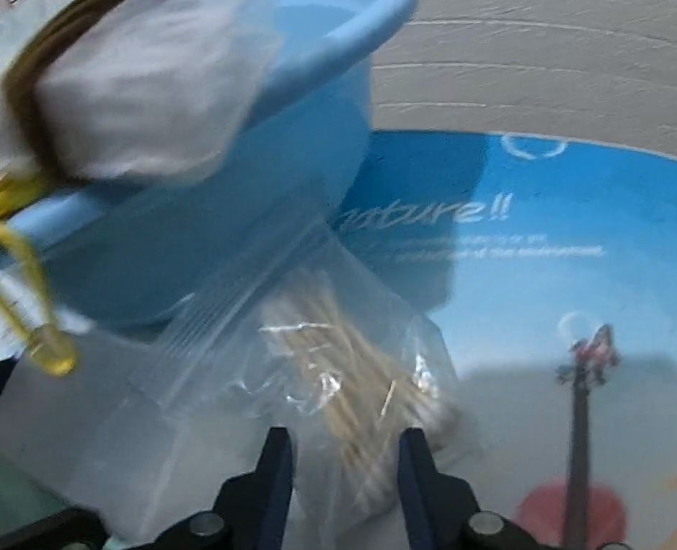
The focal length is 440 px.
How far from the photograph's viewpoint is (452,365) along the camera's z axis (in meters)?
0.142

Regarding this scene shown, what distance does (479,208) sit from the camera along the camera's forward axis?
18.6cm

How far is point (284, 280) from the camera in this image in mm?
155

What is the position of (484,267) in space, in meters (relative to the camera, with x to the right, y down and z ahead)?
(0.056, -0.004, 0.165)

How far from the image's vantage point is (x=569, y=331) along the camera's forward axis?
0.455ft

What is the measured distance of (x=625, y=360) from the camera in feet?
0.415

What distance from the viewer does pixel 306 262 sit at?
0.514 ft

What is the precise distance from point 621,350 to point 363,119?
0.131 meters

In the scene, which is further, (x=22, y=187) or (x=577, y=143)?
(x=577, y=143)

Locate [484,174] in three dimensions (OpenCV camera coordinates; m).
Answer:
(0.069, -0.049, 0.200)

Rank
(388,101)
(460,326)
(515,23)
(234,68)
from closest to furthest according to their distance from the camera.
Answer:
1. (234,68)
2. (460,326)
3. (515,23)
4. (388,101)

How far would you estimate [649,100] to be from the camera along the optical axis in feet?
1.723

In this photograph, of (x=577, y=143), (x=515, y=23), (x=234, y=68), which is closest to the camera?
(x=234, y=68)

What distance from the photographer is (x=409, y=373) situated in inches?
5.50

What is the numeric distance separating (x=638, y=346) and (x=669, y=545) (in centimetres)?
7.0

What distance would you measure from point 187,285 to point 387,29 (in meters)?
0.106

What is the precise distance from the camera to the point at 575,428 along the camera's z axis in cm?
11.7

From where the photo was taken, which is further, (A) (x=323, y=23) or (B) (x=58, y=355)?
(A) (x=323, y=23)

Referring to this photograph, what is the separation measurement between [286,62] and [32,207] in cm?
6.9

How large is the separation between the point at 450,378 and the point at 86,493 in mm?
135

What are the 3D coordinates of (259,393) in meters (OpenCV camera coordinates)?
(-0.027, 0.040, 0.147)

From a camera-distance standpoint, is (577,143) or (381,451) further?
(577,143)
